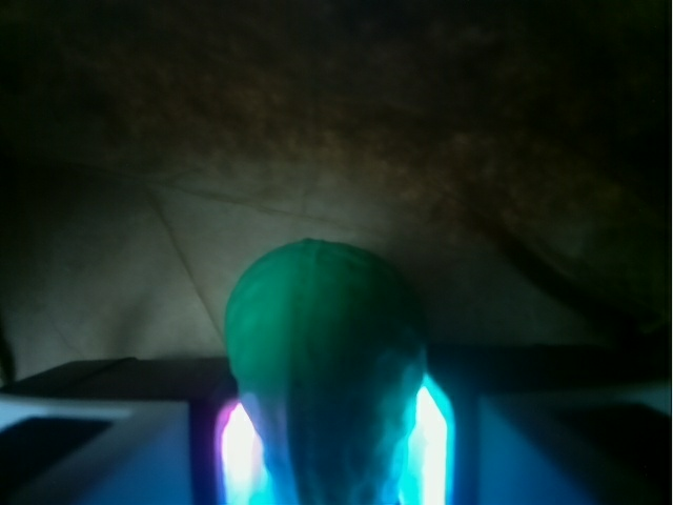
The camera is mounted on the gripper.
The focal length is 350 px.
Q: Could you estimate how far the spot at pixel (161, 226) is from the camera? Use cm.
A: 7.6 cm.
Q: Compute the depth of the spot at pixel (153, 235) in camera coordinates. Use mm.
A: It's about 76 mm away.
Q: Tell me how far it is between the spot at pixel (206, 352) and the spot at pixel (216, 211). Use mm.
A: It's about 31 mm.
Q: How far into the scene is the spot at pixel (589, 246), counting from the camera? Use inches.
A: Somewhere near 2.4 in.
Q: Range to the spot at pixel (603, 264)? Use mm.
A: Around 61 mm.
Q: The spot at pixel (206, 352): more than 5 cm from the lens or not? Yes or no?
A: Yes
